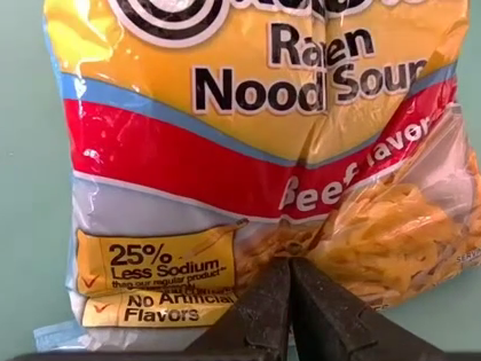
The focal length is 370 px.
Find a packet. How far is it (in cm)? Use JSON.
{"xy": [263, 110], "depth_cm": 8.1}
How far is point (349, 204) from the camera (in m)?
0.095
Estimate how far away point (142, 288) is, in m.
0.087
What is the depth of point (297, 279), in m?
0.091
